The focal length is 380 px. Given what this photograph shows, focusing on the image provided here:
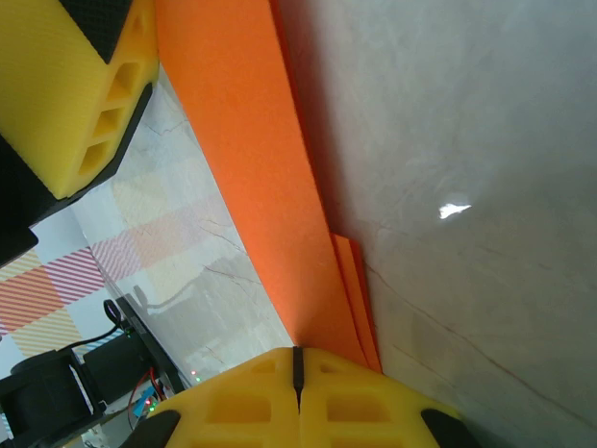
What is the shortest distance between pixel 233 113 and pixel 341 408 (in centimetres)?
5.9

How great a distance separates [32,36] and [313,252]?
2.75 inches

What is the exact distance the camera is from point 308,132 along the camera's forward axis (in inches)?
2.45

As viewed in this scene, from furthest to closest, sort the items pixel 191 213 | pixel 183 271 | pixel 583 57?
pixel 183 271 > pixel 191 213 > pixel 583 57

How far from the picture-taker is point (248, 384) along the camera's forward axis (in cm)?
7.1

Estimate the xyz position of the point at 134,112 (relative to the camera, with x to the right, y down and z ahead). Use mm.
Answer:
(-45, -31, 103)

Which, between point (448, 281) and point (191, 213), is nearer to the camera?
point (448, 281)

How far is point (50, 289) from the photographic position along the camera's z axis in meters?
0.633

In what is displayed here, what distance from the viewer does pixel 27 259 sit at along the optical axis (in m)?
0.605

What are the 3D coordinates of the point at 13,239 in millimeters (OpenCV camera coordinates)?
(-78, 4, 101)

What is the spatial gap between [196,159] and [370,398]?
7.4cm

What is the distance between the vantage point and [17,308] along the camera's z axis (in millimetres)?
610

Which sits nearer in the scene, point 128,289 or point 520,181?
point 520,181

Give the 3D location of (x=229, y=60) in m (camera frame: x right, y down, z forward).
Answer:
(-0.012, -0.029, 0.067)

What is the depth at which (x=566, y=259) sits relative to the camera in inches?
1.51

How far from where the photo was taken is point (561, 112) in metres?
0.034

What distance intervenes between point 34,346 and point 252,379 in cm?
73.8

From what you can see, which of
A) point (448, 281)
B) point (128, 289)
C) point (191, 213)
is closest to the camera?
point (448, 281)

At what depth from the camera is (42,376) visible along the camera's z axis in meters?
0.361

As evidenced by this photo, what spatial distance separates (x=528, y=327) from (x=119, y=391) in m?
0.451

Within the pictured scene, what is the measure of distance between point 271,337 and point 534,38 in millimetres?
101

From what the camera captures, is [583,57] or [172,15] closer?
[583,57]

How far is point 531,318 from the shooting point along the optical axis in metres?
0.044
